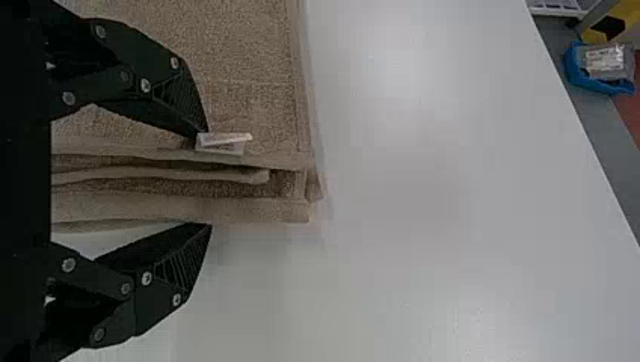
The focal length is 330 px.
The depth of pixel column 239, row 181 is 8 inches.
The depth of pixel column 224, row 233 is 8 inches.
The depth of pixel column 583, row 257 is 10 inches.
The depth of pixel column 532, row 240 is 10 inches.
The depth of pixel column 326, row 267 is 8 inches.
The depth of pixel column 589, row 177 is 11 inches.
